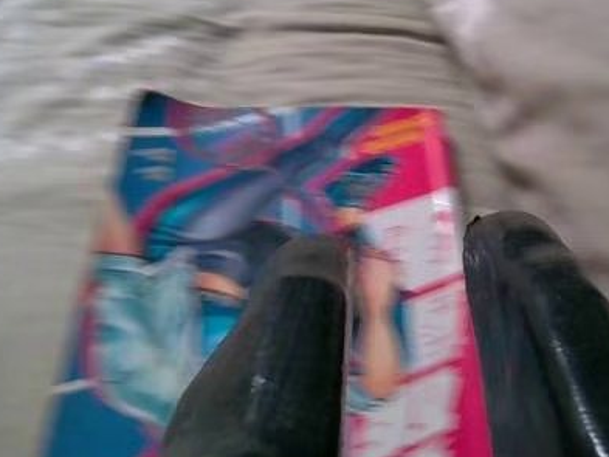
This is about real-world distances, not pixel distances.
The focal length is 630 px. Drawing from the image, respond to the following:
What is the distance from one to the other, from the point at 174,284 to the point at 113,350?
3.3cm

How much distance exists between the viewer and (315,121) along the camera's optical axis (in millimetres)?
301

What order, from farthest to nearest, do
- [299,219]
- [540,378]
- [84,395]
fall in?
1. [299,219]
2. [84,395]
3. [540,378]

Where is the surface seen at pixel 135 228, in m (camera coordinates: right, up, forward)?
(-0.069, 0.000, 0.266)

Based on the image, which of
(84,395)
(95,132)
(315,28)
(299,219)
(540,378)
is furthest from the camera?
(315,28)

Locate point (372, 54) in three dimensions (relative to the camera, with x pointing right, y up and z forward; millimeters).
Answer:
(39, 99, 354)

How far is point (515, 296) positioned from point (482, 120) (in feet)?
0.78

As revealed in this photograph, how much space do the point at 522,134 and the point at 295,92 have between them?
130 millimetres

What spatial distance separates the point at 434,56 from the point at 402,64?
0.85 inches

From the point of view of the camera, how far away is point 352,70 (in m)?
0.34

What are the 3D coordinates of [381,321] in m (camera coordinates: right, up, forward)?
(0.029, -0.035, 0.234)

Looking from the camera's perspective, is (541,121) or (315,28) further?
(315,28)

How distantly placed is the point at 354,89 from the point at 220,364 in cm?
28.7

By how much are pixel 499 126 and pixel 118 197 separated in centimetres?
17.0

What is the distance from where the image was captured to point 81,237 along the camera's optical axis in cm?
27.6

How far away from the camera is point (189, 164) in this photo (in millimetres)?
285

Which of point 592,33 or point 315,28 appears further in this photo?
point 315,28

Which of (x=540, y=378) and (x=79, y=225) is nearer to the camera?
(x=540, y=378)

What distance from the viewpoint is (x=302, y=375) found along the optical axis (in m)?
0.06

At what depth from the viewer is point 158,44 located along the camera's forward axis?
1.176ft

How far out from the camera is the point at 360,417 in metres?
0.21

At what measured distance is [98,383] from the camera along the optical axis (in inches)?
8.93

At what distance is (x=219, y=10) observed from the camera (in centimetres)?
37.9
